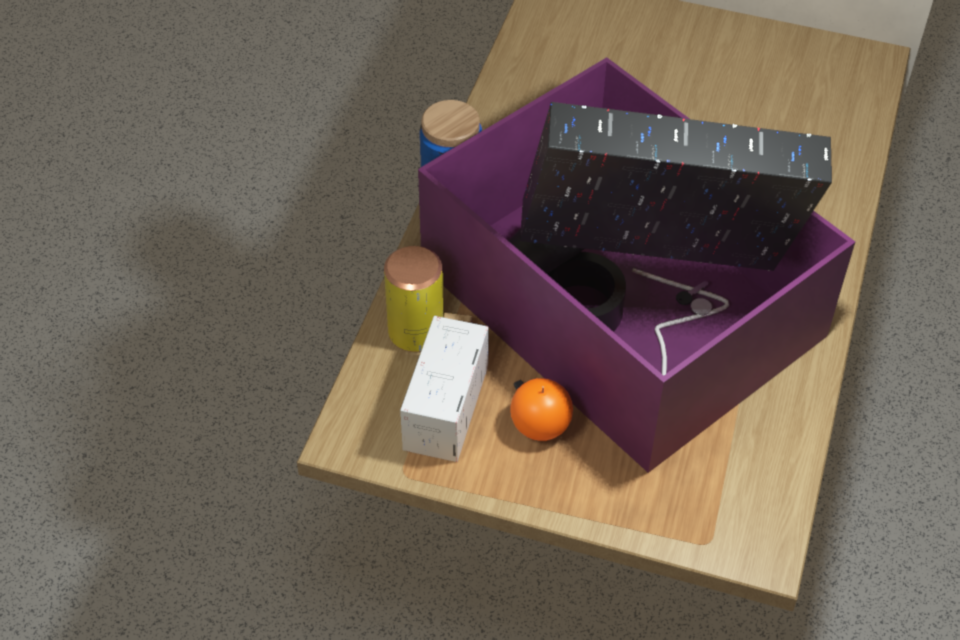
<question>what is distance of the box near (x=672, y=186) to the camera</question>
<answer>roughly 1.56 m</answer>
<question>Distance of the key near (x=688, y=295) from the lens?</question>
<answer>roughly 1.83 m</answer>
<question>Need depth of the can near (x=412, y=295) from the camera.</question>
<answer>roughly 1.70 m</answer>
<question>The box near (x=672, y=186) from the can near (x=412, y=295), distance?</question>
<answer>roughly 0.33 m</answer>
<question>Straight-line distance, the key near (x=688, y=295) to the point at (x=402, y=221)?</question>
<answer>roughly 1.01 m</answer>
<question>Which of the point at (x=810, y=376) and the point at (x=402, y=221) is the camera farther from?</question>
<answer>the point at (x=402, y=221)</answer>
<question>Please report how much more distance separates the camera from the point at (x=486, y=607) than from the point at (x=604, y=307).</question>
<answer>roughly 0.49 m</answer>
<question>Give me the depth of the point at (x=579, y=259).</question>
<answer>roughly 1.81 m</answer>
